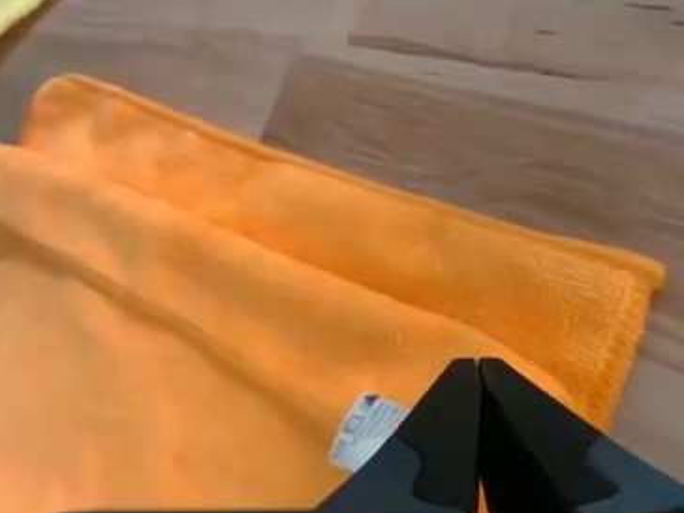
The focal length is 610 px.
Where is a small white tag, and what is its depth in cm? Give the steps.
Location: (373, 419)
Opposite edges: (341, 467), (386, 400)
Span in pixels = √((386 − 341)² + (467 − 400)²) = 81 px
Real span ≈ 2.4 cm
Depth = focal length × real span / span in pixels = 610 × 2.4 / 81 = 18.1 cm
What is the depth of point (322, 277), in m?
0.20
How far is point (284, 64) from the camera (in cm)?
23.6
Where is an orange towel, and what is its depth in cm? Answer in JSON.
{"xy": [198, 286], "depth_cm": 21.9}
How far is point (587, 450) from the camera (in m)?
0.07
